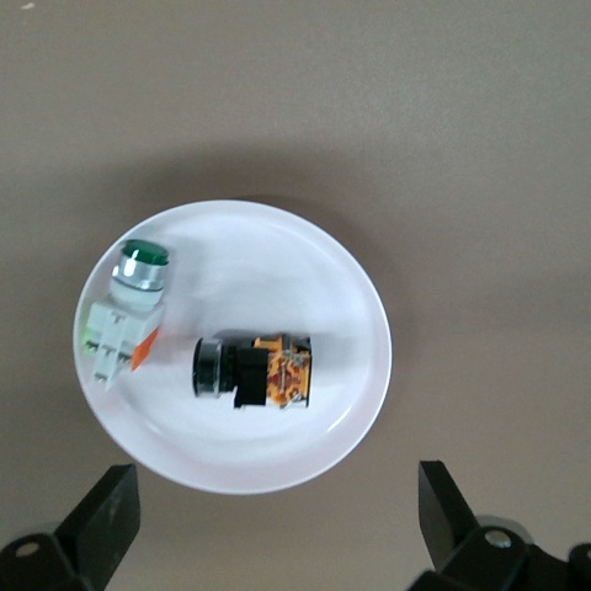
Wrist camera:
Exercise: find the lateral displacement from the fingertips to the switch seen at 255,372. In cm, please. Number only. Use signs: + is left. +1.9
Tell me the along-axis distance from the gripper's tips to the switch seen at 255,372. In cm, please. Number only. 10.7
